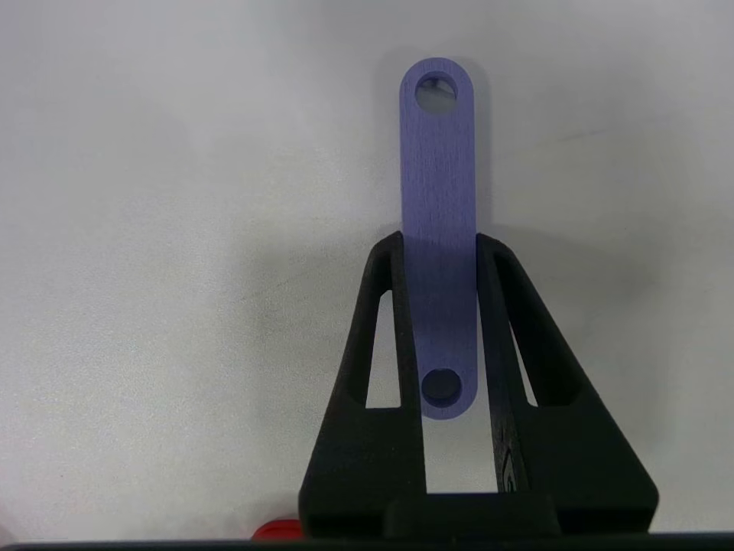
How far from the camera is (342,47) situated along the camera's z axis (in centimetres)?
12.5

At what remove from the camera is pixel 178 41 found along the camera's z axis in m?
0.130

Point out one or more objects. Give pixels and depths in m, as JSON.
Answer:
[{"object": "purple strip", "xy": [437, 191], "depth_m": 0.113}]

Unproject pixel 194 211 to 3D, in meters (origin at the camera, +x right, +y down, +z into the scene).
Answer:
(-0.045, -0.017, 0.132)

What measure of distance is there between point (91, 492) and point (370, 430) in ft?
0.347

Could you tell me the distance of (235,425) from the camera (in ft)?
0.444

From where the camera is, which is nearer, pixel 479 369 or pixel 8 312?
pixel 479 369

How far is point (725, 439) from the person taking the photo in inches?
4.80

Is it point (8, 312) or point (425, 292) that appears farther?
point (8, 312)

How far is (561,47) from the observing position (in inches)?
4.71

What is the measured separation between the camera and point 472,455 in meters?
0.129

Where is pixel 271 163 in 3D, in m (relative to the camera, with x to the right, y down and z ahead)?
(-0.024, -0.029, 0.129)

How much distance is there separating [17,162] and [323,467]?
122 millimetres

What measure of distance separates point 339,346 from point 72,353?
2.85 inches

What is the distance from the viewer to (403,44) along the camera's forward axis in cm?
12.4

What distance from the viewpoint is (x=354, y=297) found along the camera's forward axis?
12.9cm

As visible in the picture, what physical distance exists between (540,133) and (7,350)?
15.3 centimetres
